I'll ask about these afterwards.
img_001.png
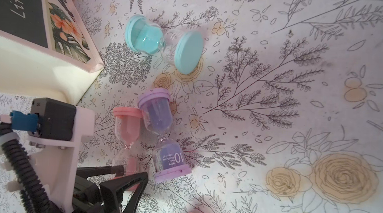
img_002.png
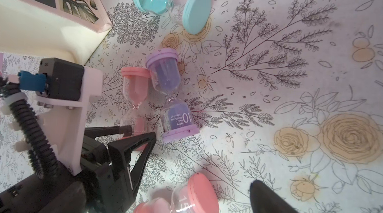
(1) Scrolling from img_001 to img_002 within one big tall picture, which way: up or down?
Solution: down
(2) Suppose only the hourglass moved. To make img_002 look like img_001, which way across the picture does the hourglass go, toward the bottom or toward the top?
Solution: toward the bottom
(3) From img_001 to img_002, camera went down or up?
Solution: down
